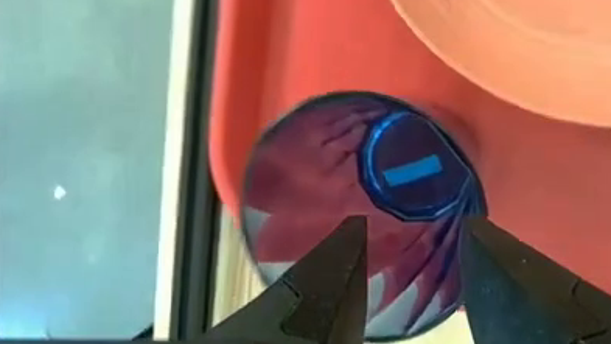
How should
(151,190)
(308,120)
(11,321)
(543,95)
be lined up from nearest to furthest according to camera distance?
(308,120) < (543,95) < (151,190) < (11,321)

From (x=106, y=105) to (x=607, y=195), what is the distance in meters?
1.403

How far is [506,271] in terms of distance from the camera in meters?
0.076

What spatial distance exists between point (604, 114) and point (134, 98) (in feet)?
4.408

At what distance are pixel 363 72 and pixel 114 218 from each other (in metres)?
1.370

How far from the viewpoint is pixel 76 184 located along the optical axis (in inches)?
60.87

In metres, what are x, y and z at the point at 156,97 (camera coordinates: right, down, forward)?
(-0.384, -0.197, 1.372)

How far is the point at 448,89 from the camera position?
0.860ft

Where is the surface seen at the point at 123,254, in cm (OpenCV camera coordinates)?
(-51.2, 23.4, 152.7)

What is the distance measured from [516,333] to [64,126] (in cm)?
162.2

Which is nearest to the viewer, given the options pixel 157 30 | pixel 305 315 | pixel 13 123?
pixel 305 315

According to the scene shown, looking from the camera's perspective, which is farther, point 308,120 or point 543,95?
point 543,95

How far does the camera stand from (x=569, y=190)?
0.246 metres

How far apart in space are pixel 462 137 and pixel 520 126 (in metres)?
0.031

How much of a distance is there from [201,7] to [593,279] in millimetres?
270

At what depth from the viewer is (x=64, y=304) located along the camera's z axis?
1.666 m

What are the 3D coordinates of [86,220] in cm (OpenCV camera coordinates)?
(-62.7, 13.8, 155.9)

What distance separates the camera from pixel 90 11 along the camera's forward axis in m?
1.411

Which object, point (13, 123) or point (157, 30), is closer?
point (157, 30)

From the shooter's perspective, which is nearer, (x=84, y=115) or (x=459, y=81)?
(x=459, y=81)

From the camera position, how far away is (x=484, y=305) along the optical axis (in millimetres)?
86

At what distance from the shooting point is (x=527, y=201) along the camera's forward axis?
0.840 ft

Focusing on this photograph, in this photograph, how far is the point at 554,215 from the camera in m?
0.252
